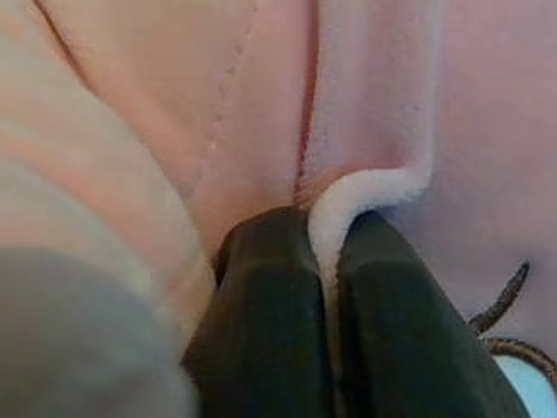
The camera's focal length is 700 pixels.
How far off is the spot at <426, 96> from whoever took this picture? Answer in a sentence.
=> The camera sees the spot at <426, 96> at a depth of 9.8 centimeters.
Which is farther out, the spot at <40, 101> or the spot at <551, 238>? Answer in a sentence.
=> Of the spot at <40, 101> and the spot at <551, 238>, the one sitting further away is the spot at <551, 238>.
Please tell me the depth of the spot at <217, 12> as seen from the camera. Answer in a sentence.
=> The spot at <217, 12> lies at roughly 9.4 centimeters from the camera.
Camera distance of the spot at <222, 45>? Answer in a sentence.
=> The spot at <222, 45> appears at a camera distance of 9.4 centimeters.
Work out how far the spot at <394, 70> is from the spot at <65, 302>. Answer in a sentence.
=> The Euclidean distance from the spot at <394, 70> to the spot at <65, 302> measures 5.3 centimeters.
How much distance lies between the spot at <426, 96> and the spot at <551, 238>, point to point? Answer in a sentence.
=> The Euclidean distance from the spot at <426, 96> to the spot at <551, 238> measures 3.1 centimeters.
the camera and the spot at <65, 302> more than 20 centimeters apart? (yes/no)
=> No.
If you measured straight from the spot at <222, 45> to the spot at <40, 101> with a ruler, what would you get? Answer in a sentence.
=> Measured point to point, the spot at <222, 45> and the spot at <40, 101> are 2.5 centimeters apart.
